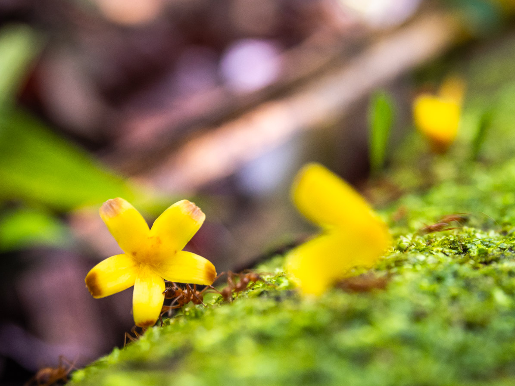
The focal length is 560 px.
Straight-line distance, the red ant located at (50, 375) to the blurred wooden stick located at (301, 107): 8.8 centimeters.
Looking at the blurred wooden stick and the spot at (30, 4), the one further back is the spot at (30, 4).
Of the pair the flower petal located at (334, 257) and the spot at (270, 110), the one farther out is the spot at (270, 110).
Of the green leaf located at (379, 129) and the spot at (221, 382), the camera is closer to the spot at (221, 382).
The distance from the camera to the red ant located at (50, 375) is 6.5 centimeters.
The spot at (290, 9) lies at roughly 18.6 centimeters from the camera.
